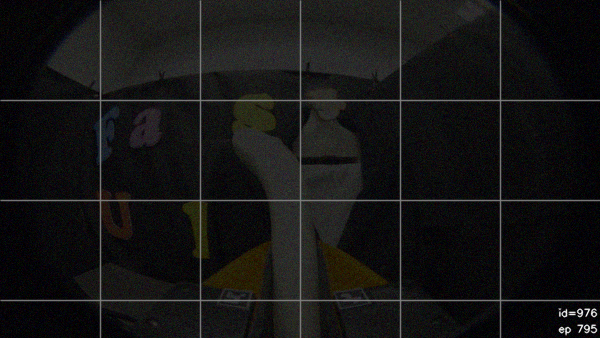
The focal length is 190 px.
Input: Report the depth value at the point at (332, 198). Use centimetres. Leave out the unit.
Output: 30.1
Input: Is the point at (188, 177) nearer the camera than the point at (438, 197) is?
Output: no
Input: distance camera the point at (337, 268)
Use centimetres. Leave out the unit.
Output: 9.1
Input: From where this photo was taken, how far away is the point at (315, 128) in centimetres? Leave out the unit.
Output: 34.2
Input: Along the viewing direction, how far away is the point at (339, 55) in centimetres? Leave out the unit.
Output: 92.3
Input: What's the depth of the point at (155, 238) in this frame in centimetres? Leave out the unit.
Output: 60.6
